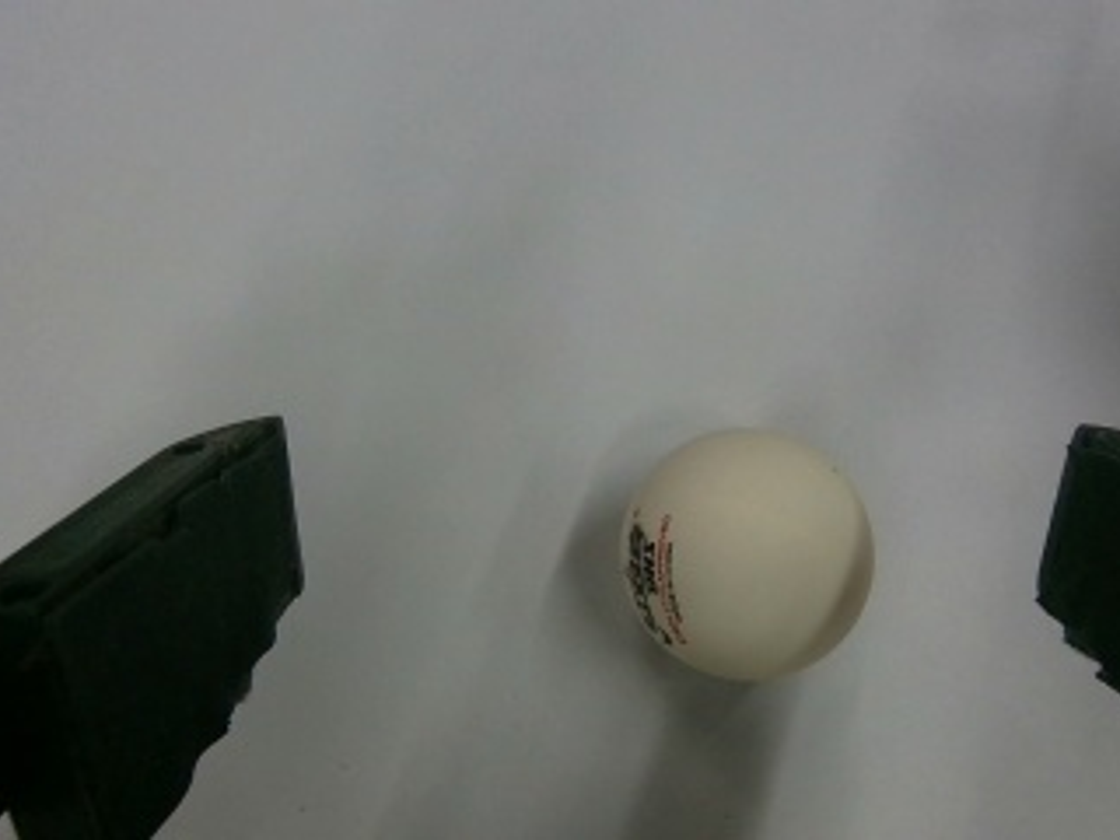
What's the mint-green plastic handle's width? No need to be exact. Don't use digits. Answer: can't see any mint-green plastic handle
Find the white ping-pong ball and give the pixel. Answer: (750, 547)
